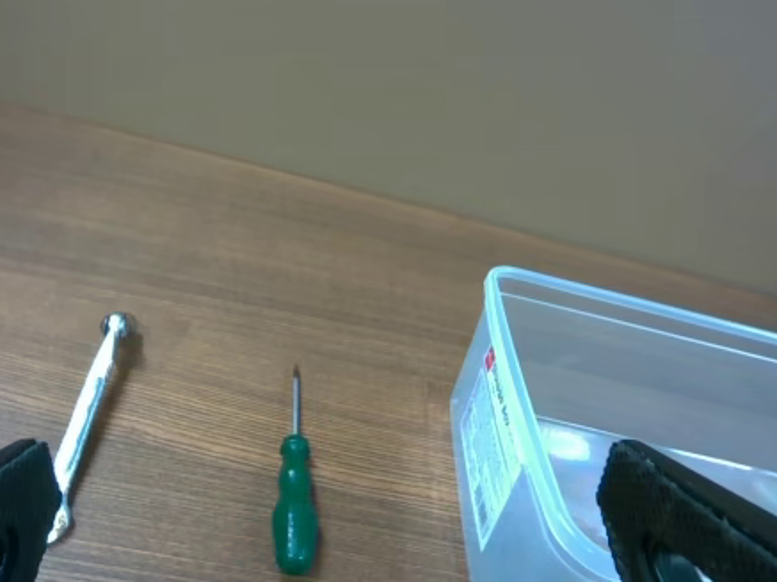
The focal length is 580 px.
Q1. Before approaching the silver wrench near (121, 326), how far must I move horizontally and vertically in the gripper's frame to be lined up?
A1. To center the silver wrench near (121, 326) on the tool axis, the gripper moves 5 inches to the left and 4 inches down.

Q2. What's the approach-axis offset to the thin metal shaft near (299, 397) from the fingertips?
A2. Close to 8 inches.

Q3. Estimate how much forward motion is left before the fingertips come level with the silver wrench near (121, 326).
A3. The silver wrench near (121, 326): 8 inches.

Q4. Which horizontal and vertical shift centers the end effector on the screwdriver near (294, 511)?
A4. I'd say 1 inch to the left and 6 inches down.

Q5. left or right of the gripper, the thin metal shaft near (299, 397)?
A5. My answer: left.

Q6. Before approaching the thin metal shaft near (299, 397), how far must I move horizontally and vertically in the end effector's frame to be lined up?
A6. Aligning the claw with the thin metal shaft near (299, 397) in the tool frame takes 1 inch to the left and 6 inches down.

